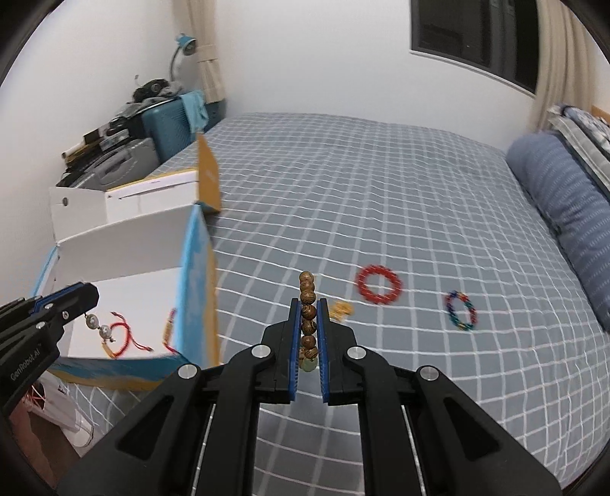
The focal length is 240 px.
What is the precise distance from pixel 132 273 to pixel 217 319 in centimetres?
21.7

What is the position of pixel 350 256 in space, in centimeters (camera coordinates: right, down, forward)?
(6.8, 1.3, 40.0)

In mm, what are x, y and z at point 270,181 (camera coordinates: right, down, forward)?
(-113, -188, 632)

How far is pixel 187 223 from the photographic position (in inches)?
12.69

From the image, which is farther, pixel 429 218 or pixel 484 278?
pixel 429 218

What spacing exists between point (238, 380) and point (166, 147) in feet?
3.573

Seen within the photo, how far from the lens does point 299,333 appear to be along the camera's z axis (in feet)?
0.305

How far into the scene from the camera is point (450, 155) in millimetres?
762

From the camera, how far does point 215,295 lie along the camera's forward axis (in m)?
0.330

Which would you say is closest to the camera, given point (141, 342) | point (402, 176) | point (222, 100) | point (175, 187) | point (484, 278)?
point (141, 342)

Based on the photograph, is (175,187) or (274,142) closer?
(175,187)

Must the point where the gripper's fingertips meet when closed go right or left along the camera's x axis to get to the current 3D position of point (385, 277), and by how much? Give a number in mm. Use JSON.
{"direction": "right", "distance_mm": 117}

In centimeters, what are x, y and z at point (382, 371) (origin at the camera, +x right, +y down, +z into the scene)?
(2.3, 3.9, 6.5)

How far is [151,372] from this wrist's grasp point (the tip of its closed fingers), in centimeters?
18.1

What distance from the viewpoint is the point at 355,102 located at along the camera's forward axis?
946mm

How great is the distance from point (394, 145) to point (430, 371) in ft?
2.991

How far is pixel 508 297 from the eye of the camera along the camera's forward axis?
307mm

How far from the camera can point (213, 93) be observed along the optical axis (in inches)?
36.46

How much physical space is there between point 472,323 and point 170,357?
0.381 m

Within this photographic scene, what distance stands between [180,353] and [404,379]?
16.9cm

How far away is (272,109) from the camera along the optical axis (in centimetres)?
106.4

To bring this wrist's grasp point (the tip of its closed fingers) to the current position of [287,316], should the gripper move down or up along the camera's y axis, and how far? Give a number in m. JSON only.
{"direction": "down", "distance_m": 0.055}

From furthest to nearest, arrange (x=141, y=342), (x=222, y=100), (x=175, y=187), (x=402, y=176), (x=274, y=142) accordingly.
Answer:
(x=222, y=100), (x=274, y=142), (x=402, y=176), (x=175, y=187), (x=141, y=342)

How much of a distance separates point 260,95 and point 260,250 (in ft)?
3.365

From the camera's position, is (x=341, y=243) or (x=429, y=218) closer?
(x=341, y=243)

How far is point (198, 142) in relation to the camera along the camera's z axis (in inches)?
12.07

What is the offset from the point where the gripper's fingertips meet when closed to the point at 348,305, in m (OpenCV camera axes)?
(0.050, 0.043, 0.187)
